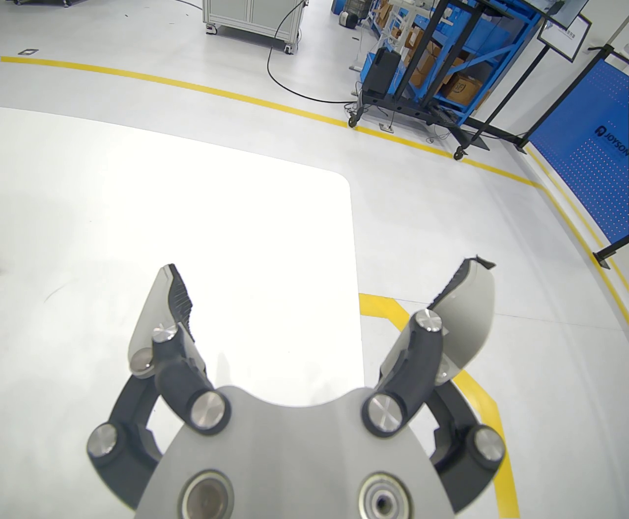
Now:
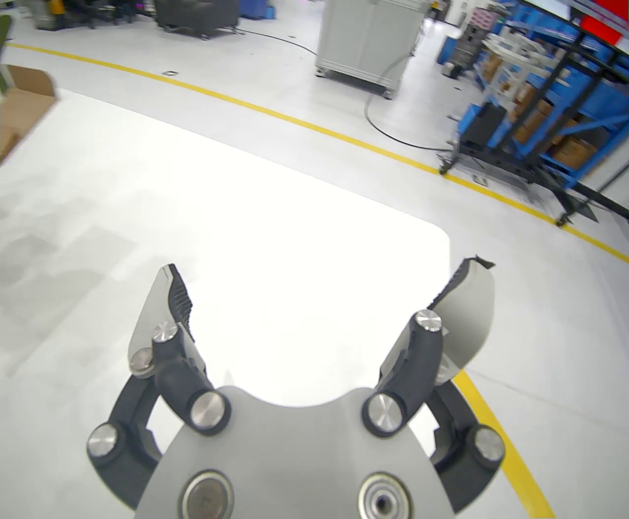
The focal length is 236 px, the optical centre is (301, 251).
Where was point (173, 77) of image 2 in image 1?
[34, 56]
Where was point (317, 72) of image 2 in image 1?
[207, 30]
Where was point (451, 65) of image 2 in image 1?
[346, 14]
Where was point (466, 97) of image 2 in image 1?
[364, 46]
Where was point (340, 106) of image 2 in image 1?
[238, 66]
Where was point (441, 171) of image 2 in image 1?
[350, 123]
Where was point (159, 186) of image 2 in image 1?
[1, 181]
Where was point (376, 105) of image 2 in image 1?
[277, 62]
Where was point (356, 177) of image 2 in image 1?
[268, 141]
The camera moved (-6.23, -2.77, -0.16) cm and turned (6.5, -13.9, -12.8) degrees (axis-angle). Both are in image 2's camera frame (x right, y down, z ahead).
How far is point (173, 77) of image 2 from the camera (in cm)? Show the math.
In image 1: (34, 56)
Lens distortion: too large to triangulate
Depth by eye ≈ 223.4 cm
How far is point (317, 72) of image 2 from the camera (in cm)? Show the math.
In image 1: (207, 30)
Lens distortion: too large to triangulate
Depth by eye ≈ 278.8 cm
